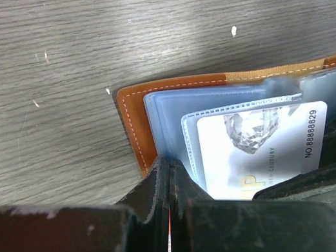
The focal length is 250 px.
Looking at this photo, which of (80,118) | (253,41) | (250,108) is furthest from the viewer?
(253,41)

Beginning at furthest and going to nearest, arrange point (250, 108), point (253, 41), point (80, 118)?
point (253, 41) → point (80, 118) → point (250, 108)

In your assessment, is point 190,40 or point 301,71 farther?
point 190,40

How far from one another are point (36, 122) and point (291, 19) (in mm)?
161

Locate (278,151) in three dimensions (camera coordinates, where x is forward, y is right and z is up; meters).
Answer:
(0.116, 0.052, -0.012)

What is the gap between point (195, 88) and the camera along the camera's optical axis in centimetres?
12.7

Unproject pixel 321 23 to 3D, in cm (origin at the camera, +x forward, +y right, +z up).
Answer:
(16.9, 10.4, 6.9)

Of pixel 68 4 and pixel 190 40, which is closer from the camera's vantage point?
pixel 68 4

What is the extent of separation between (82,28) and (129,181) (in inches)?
3.41

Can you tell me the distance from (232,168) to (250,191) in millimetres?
18

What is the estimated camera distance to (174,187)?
3.83 inches

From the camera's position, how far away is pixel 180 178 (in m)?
0.107

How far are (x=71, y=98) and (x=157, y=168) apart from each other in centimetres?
5.5

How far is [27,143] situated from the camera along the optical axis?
126mm

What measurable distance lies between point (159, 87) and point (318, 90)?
7.5 centimetres

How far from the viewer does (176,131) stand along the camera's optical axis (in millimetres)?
134

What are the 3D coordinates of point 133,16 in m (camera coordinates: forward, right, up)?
(0.127, -0.017, 0.054)

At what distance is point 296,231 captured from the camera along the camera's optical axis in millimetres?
31

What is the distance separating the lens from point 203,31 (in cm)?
14.2

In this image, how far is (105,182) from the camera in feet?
0.479

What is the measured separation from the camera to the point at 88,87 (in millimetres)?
129

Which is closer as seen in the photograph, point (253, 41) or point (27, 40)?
point (27, 40)

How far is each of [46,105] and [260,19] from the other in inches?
5.11
